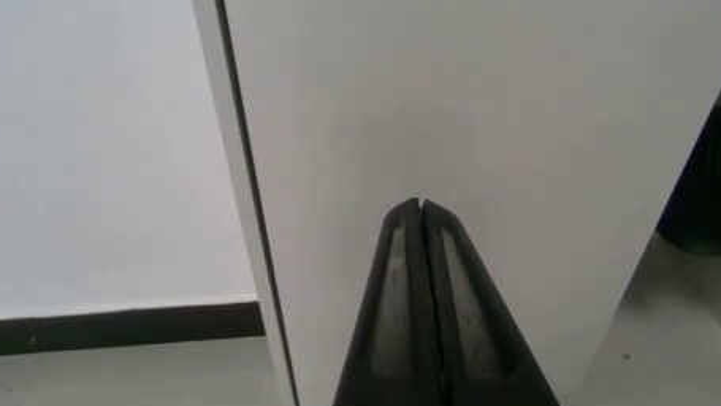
Query: What depth does the camera see the surface at (x=133, y=49) at?
Options: 28.7 cm | 47.1 cm
Result: 47.1 cm
Query: What depth does the camera see the surface at (x=7, y=95) at?
Options: 26.2 cm | 48.9 cm
Result: 48.9 cm
Query: What depth does the camera see the surface at (x=444, y=95) at?
Options: 21.3 cm | 45.3 cm | 96.6 cm | 205.9 cm
Result: 21.3 cm
